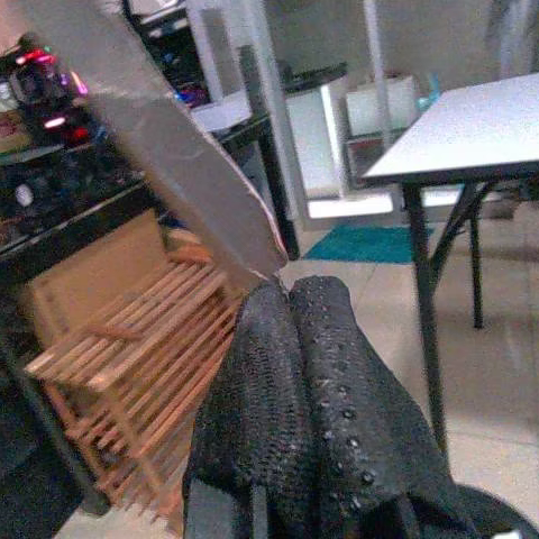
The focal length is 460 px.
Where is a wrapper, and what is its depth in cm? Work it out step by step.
Location: (160, 147)
Edges: (122, 151), (179, 102)
Apparent span = √((179 − 122)² + (151 − 102)²) = 75 px
Physical span ≈ 1.7 cm
Depth = focal length × physical span ÷ apparent span = 460 × 1.7 ÷ 75 = 10.4 cm
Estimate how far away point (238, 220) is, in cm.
10.7
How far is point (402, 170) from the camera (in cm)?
70.5
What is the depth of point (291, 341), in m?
0.07
